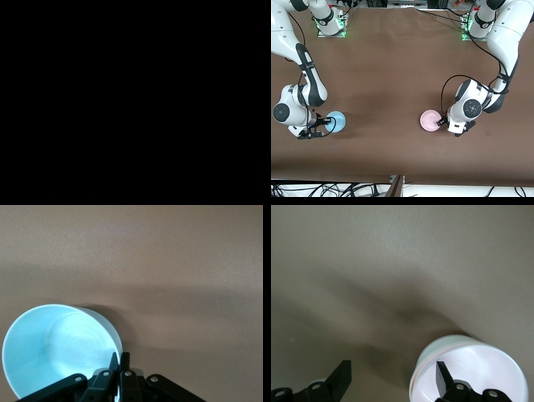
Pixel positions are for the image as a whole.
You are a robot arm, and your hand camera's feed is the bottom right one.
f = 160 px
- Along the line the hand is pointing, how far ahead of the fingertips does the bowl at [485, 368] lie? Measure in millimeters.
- 34 mm forward.
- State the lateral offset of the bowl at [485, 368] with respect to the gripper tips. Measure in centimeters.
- 11.3 cm to the right, approximately.
